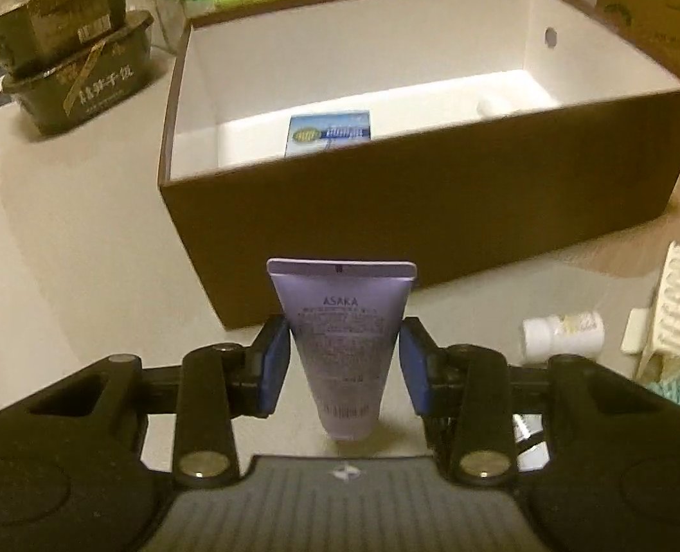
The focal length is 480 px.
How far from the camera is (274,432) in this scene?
0.25 metres

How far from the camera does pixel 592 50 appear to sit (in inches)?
13.46

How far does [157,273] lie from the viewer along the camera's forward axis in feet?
1.10

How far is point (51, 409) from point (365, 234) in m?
0.20

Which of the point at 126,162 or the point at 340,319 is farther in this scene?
the point at 126,162

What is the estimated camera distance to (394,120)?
0.43 meters

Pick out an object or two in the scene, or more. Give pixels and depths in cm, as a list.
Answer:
- purple ASAKA tube (344,337): 15.1 cm
- small blue packet (330,132): 35.3 cm
- open brown box (423,195): 24.2 cm
- white pill bottle (564,333): 24.4 cm

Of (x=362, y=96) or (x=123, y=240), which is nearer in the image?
(x=123, y=240)

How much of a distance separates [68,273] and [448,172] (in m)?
0.30

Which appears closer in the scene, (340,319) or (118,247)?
(340,319)

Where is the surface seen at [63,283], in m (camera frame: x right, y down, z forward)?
(-0.218, 0.012, 0.336)

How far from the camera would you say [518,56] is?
0.45 m

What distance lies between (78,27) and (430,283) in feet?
1.55

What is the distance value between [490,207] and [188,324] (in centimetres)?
20.2

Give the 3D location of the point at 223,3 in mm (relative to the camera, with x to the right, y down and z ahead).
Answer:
(-134, -302, 465)

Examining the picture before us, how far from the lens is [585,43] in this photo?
1.145 feet

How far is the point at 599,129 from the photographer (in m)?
0.23

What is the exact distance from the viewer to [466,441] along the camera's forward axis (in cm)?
7.1
